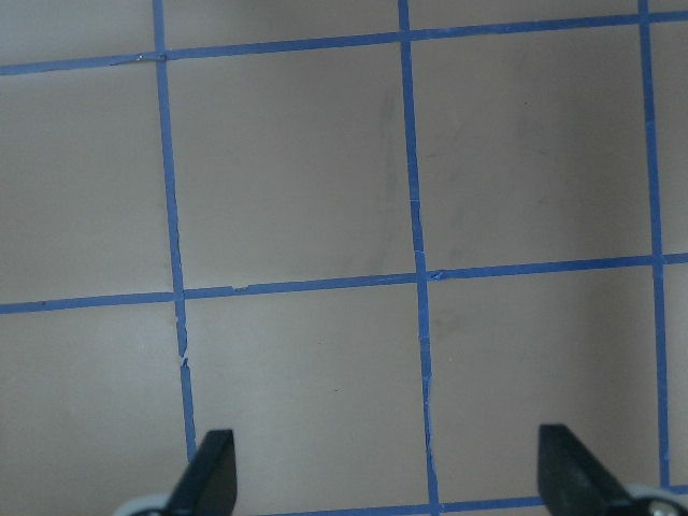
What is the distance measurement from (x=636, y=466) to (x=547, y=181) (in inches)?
11.83

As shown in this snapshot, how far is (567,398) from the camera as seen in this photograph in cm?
49.8

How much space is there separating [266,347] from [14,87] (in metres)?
0.359

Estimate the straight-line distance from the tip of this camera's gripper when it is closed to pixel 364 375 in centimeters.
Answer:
34.5

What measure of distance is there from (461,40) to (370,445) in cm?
41.1

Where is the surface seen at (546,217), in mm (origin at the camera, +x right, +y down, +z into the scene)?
(198, -42, 492)

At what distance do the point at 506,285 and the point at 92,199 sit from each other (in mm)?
420

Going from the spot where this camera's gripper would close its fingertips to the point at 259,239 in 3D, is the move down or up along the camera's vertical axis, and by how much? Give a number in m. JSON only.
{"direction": "up", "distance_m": 0.078}

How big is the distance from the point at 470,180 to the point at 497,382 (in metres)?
0.203

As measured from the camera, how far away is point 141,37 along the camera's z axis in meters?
0.489

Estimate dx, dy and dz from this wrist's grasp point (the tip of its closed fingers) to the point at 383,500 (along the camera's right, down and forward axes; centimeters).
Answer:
(2.6, 18.6, 34.4)

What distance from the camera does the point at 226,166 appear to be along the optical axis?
49.3 cm

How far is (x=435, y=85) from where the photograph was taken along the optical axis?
0.487 m

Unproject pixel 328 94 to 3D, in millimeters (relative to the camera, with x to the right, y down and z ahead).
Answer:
(-17, -162, 489)

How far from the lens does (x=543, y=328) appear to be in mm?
496

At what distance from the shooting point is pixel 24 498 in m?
0.508

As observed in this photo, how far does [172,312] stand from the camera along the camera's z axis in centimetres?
49.9

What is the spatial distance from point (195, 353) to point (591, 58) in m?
0.486

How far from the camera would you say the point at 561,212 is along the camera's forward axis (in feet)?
1.611

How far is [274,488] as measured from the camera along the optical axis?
505 mm

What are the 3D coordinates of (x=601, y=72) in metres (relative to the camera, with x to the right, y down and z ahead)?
(0.249, -0.183, 0.485)

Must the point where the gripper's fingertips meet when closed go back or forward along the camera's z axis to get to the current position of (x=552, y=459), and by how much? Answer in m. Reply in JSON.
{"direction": "back", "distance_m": 0.025}
